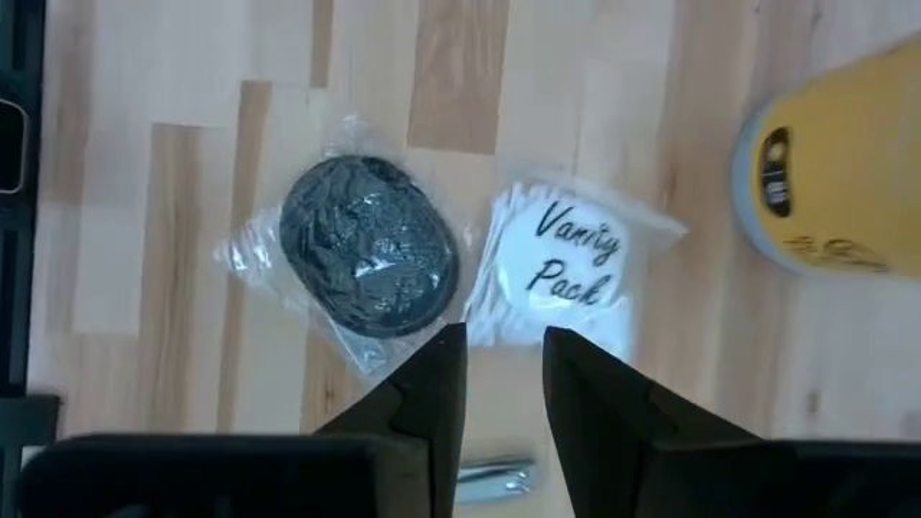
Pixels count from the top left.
### How far away along the pointing direction is the sachet at pixel x=556, y=269 from the gripper fingertips? Round it. Say it as you would aloud.
eleven centimetres

### What would it take, sideways and vertically, for the arm to point at the tub at pixel x=844, y=171? Round it. Say it as you would aloud.
fourteen centimetres right, three centimetres up

### How far must the end effector move forward until its tips are level with the tub at pixel x=844, y=171? Round it. Say it as you would aloud.
eight centimetres

### The sachet at pixel x=556, y=269, left of the hand or right of it?
right

